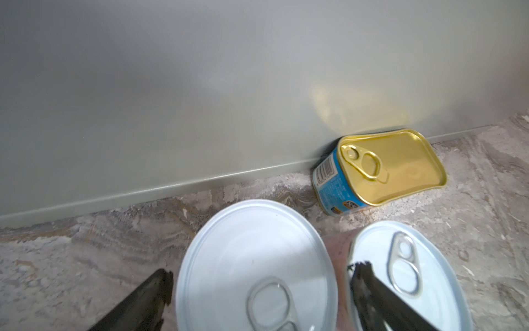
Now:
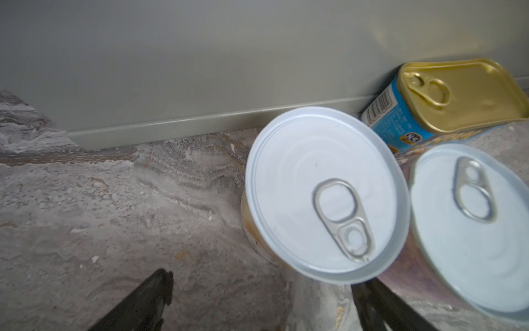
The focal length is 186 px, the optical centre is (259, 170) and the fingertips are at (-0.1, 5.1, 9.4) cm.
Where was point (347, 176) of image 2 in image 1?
[282, 272]
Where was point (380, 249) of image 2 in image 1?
out of view
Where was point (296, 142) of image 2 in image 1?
[231, 240]
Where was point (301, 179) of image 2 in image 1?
[236, 282]
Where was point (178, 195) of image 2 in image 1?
[121, 272]
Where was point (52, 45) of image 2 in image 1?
out of view
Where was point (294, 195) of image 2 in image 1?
[228, 304]
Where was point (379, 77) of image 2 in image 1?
[323, 144]
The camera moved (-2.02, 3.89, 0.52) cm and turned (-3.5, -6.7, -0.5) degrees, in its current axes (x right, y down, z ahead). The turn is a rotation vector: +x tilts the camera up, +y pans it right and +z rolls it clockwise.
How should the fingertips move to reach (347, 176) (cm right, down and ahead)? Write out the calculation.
Same point in image 1: (282, 272)
Lens distortion: small, but non-square pixels can throw off triangulation
Estimated depth: about 8.8 cm
Right of the camera = (x - centre x) * depth / focal length = (347 - 259) * 8.8 / 186 = 4.2 cm
Down from the camera = (y - centre y) * depth / focal length = (176 - 170) * 8.8 / 186 = 0.3 cm
From the fingertips = (right, down, depth) - fingertips = (4.2, 0.3, 8.8) - (-0.1, 5.1, 9.4) = (4.3, -4.8, -0.6) cm
Between the fingers? no
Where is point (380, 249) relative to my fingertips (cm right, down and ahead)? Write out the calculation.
Same point in image 1: out of view, so can't triangulate
Estimated depth: about 7.8 cm
Right of the camera: about 5.2 cm
Down from the camera: about 3.1 cm
From the fingertips = (right, down, depth) - fingertips = (5.2, 3.1, 7.8) - (-0.1, 5.1, 9.4) = (5.3, -2.0, -1.6) cm
Between the fingers? no
